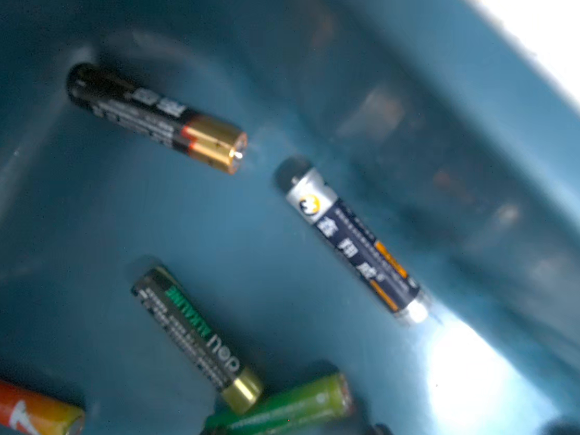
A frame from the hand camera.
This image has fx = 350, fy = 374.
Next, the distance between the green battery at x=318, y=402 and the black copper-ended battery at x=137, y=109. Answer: Just about 0.083m.
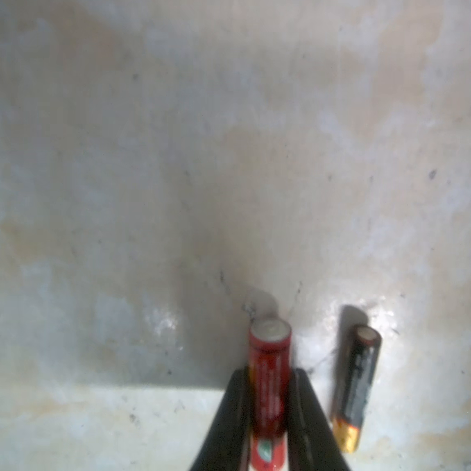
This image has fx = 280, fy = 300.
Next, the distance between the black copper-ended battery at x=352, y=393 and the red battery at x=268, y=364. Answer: Just about 0.032m.
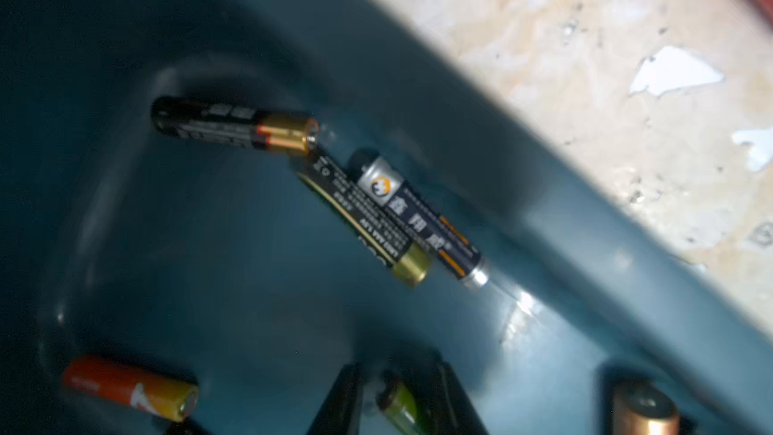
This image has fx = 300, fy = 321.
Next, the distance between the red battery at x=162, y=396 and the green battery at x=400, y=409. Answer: Just about 0.079m.
